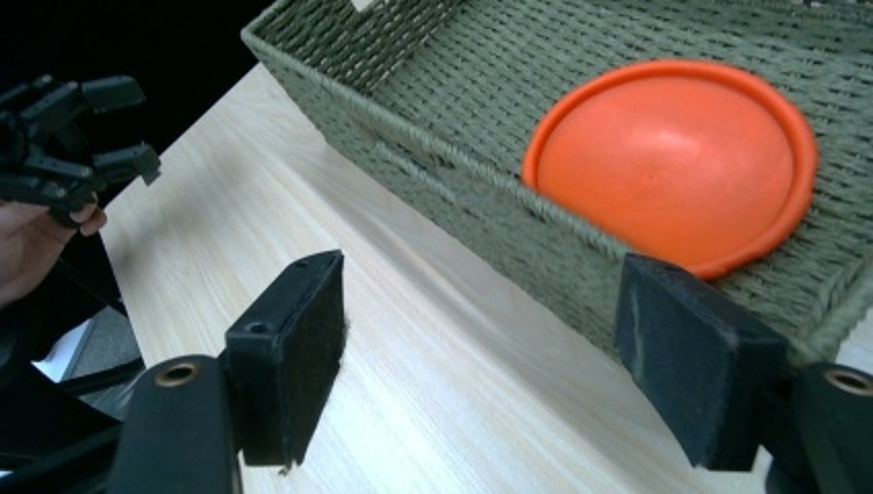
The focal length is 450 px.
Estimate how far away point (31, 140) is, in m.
0.354
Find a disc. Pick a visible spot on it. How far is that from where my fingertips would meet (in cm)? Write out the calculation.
Where the fingertips would meet: pixel (471, 273), depth ≈ 11.2 cm
Disc: pixel (668, 163), depth ≈ 26.3 cm
Forward = object depth - fingertip depth = 26.3 - 11.2 = 15.1 cm
Right of the fingertips ≈ 12.8 cm
Down from the fingertips ≈ -5.6 cm
Straight-line distance = √(forward² + right² + down²) = √(15.1² + 12.8² + (-5.6)²) = 20.6 cm
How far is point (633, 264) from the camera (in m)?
0.094
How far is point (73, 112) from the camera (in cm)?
38.1
